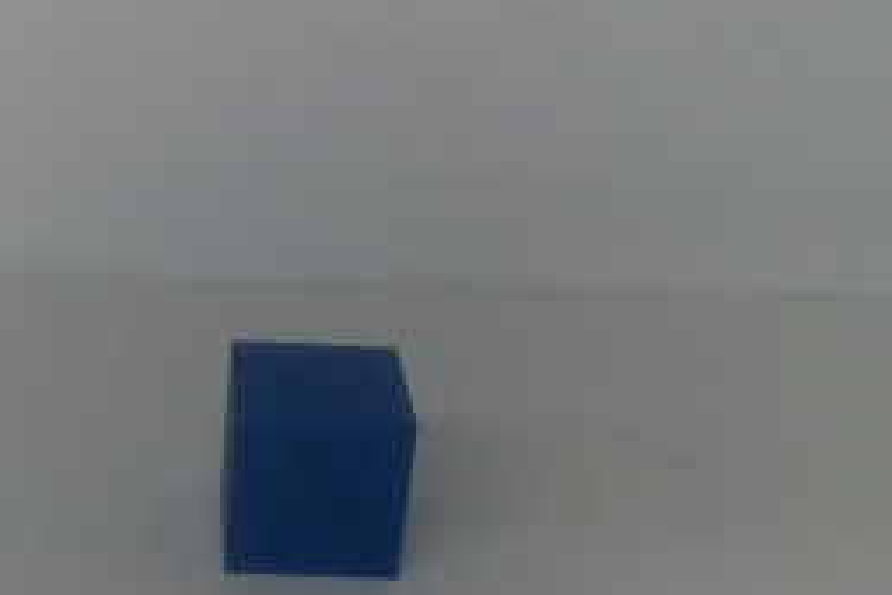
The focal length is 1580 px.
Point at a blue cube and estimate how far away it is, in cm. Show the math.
Pixel: (316, 467)
Edge pixels: (314, 576), (324, 348)
Apparent size = sqrt((324 - 314)^2 + (576 - 348)^2) = 228 px
Real size: about 6.8 cm
Depth = focal length * real size / apparent size = 1580 * 6.8 / 228 = 47.1 cm
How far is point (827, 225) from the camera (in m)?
0.651
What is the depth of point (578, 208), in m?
0.643
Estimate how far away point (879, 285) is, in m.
0.665
